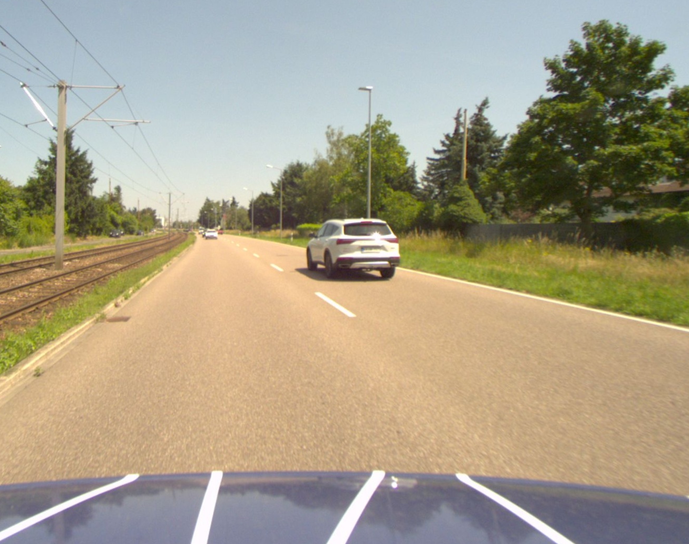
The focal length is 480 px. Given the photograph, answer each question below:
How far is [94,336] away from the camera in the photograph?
7091 millimetres

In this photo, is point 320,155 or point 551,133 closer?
point 551,133

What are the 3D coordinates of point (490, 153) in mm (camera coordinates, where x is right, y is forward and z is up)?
(10653, 41213, 9376)

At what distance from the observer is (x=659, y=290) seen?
13967 millimetres

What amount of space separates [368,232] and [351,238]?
49cm

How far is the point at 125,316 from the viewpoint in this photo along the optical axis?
866 centimetres

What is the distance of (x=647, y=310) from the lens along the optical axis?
1043cm

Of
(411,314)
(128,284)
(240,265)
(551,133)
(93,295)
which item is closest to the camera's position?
(411,314)

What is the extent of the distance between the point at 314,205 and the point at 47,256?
126 feet

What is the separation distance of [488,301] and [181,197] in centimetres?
6637

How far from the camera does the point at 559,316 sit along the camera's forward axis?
10233 millimetres

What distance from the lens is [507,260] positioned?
20.7 m

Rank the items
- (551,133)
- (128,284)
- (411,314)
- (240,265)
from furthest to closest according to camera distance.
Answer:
(551,133)
(240,265)
(128,284)
(411,314)

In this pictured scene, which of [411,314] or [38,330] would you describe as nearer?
[38,330]

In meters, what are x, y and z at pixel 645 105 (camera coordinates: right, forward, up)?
(11.47, 22.59, 6.80)

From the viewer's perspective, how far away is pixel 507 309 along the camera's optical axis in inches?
431

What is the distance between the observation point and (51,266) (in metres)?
17.9

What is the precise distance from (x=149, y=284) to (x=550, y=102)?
20.7 m

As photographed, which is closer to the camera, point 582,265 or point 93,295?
point 93,295

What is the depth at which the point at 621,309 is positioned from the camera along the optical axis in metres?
10.6

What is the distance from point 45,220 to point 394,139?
35742 millimetres

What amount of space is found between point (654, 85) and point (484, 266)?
10132mm

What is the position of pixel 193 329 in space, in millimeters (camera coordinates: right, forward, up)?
(-2566, 7745, -977)
